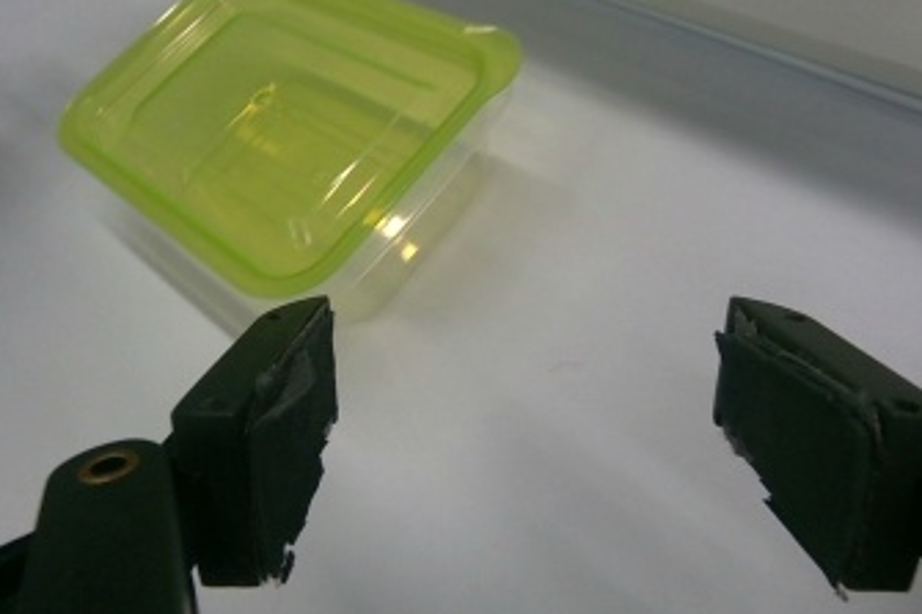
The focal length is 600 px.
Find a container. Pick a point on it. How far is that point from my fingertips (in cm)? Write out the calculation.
Where the fingertips would meet: pixel (522, 337), depth ≈ 11.2 cm
Container: pixel (279, 125), depth ≈ 21.3 cm
Forward = object depth − fingertip depth = 21.3 − 11.2 = 10.1 cm
Right of the fingertips ≈ -7.9 cm
Down from the fingertips ≈ -7.0 cm
Straight-line distance = √(forward² + right² + down²) = √(10.1² + (-7.9)² + (-7.0)²) = 14.6 cm
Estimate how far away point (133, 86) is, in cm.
22.5
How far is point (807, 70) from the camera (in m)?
0.212
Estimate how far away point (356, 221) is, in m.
0.171
